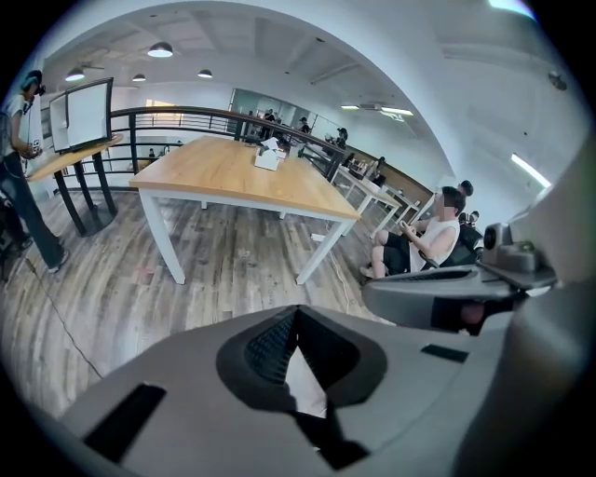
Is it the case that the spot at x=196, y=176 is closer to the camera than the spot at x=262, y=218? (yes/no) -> yes
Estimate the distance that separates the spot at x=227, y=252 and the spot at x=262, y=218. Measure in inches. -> approximately 24.9 inches
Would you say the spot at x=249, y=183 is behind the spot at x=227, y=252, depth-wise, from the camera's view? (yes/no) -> no
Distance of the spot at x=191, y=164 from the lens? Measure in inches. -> approximately 18.8 inches
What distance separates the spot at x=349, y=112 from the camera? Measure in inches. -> approximately 183.9 inches
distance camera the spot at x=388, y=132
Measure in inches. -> approximately 165.1 inches
